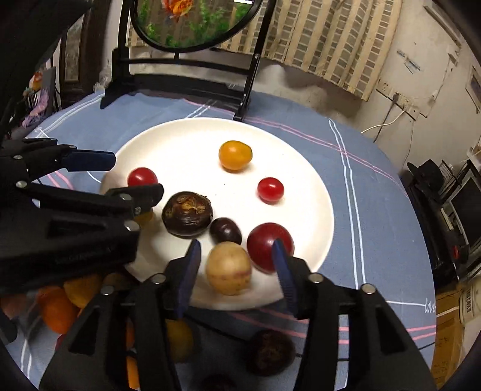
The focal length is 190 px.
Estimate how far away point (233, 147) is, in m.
0.22
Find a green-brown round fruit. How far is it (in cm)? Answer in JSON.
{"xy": [188, 213], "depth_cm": 14.9}
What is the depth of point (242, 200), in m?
0.21
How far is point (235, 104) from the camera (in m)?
0.35
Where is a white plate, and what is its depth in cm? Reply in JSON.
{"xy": [181, 149], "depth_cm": 23.9}
